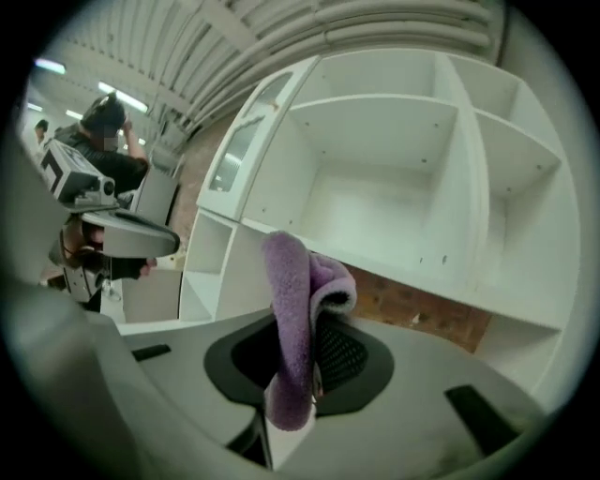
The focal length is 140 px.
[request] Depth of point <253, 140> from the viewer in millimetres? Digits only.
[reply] 313
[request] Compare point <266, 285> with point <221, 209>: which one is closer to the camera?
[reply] point <221, 209>
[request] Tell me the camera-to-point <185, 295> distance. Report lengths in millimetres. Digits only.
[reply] 462
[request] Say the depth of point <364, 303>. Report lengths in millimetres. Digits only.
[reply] 431
